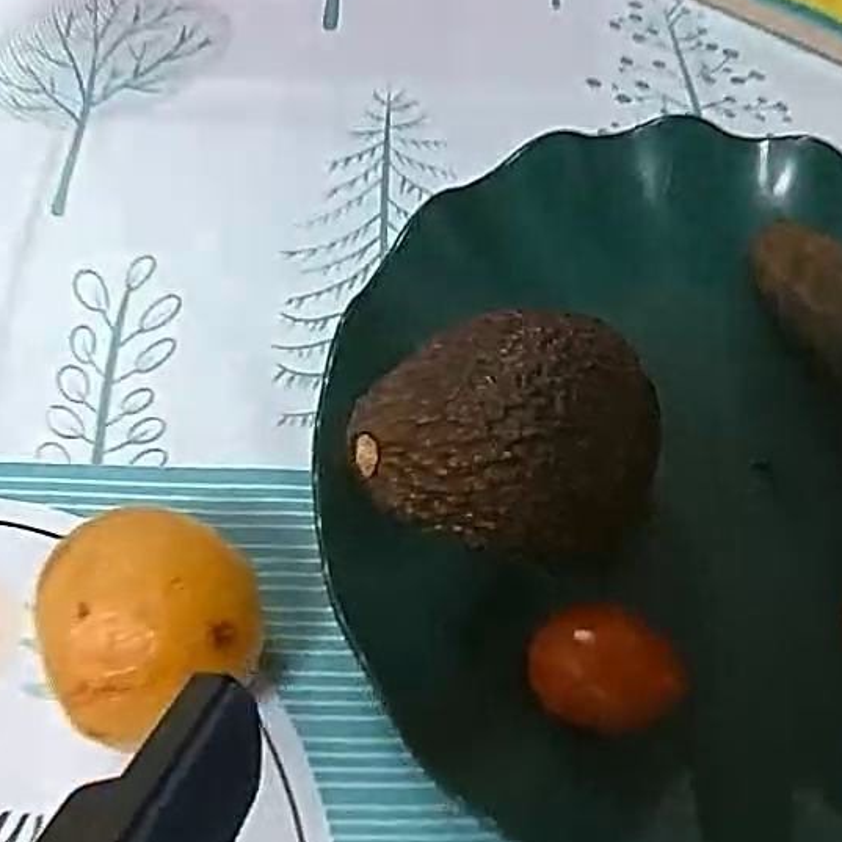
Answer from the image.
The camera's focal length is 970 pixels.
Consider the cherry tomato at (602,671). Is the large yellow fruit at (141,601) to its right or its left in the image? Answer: Left.
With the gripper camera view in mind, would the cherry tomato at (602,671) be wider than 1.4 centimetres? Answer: Yes.
